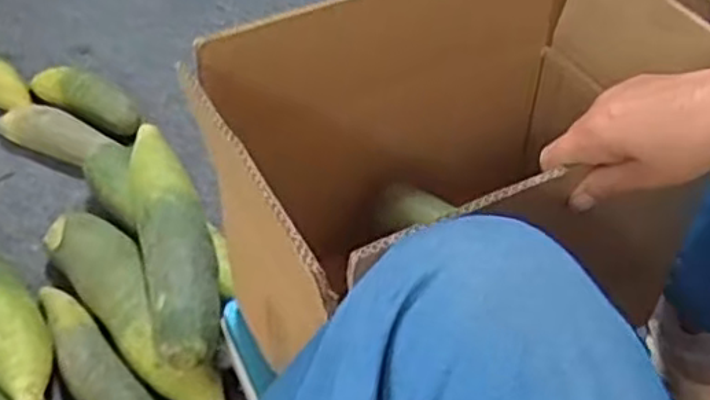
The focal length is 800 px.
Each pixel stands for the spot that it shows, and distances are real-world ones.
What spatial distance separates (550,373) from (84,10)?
3.357 ft

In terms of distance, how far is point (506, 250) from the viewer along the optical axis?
0.34 metres

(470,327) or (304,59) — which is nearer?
(470,327)

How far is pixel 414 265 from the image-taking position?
0.35 meters

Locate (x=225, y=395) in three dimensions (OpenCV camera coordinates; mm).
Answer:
(-118, 179, 773)

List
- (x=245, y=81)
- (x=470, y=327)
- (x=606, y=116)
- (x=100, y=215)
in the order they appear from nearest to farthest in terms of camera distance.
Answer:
(x=470, y=327) < (x=606, y=116) < (x=245, y=81) < (x=100, y=215)

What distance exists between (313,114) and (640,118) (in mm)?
263

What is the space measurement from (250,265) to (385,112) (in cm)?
15.9

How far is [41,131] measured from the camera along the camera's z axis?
99.1cm

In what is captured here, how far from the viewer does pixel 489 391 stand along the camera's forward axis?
0.31m

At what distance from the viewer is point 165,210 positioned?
2.598ft

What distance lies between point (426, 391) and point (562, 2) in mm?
434

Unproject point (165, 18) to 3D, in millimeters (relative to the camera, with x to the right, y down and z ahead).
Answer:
(-268, -260, 1143)

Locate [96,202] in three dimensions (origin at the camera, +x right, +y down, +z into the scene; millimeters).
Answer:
(-279, 0, 899)

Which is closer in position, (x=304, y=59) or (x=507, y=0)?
(x=304, y=59)

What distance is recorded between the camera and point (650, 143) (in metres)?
0.42

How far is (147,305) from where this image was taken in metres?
0.77

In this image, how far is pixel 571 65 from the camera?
0.68m

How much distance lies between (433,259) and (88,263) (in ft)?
1.86

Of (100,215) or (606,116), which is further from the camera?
(100,215)

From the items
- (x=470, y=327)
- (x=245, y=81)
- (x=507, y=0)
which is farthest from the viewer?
(x=507, y=0)

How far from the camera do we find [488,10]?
0.63 metres
